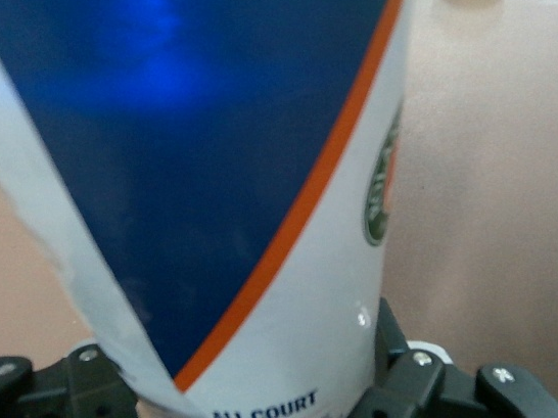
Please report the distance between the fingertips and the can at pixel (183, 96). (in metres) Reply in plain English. About 0.131 m from the can at pixel (183, 96).
